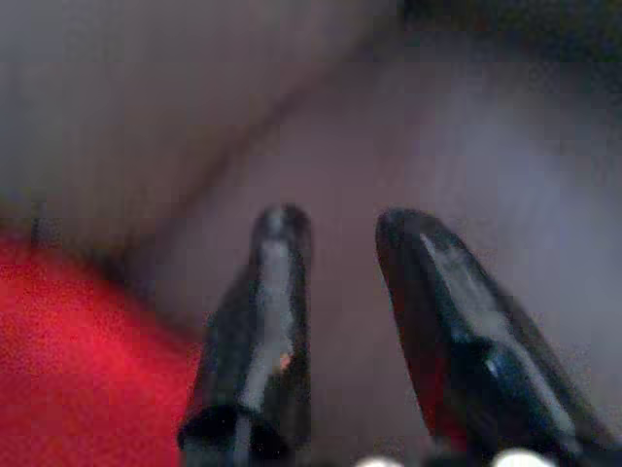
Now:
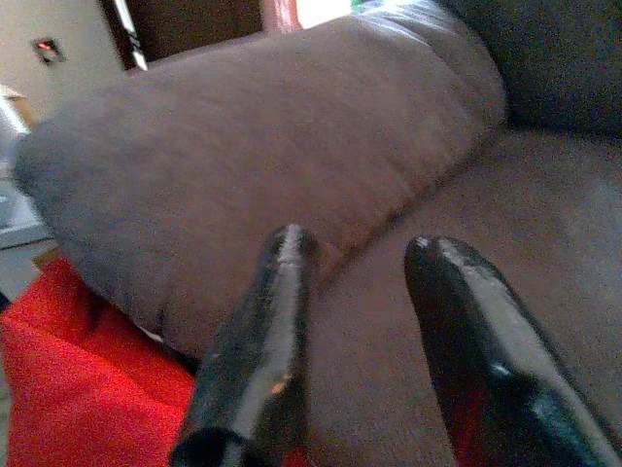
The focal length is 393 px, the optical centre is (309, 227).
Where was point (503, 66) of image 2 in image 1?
out of view
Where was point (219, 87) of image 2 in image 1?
out of view
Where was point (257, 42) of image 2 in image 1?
out of view
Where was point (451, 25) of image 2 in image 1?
out of view
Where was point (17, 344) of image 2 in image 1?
out of view
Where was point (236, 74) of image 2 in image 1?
out of view
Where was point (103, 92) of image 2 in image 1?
out of view
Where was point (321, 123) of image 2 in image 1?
out of view
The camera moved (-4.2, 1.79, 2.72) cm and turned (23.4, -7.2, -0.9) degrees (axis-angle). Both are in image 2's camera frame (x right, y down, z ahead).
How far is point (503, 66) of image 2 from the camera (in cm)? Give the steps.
Match in image 1: out of view, so can't triangulate
Estimated depth ≈ 51.7 cm
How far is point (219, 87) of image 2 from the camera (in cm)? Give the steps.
Match in image 1: out of view, so can't triangulate
Estimated depth ≈ 32.5 cm
